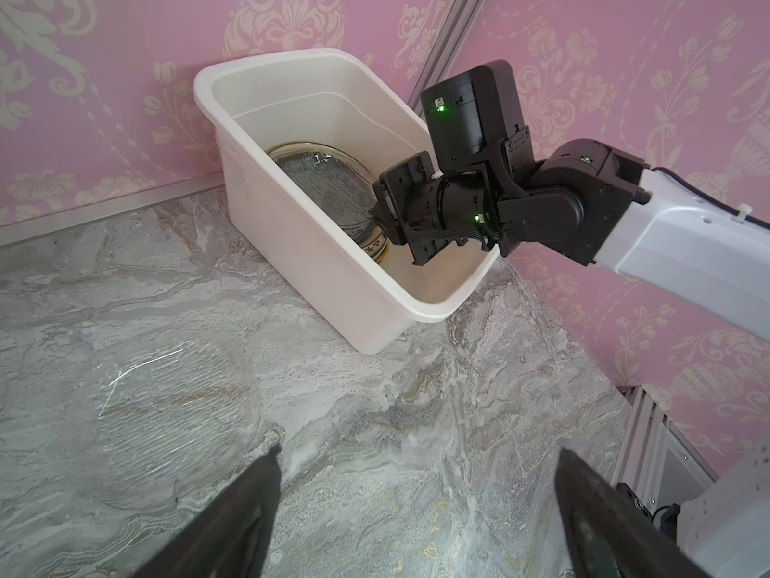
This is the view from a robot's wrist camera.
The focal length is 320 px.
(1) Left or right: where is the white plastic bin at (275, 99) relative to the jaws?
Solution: Left.
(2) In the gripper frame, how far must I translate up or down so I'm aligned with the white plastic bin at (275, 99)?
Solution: Up: 0.098 meters.
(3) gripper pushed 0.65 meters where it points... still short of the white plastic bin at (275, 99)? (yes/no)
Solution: No.
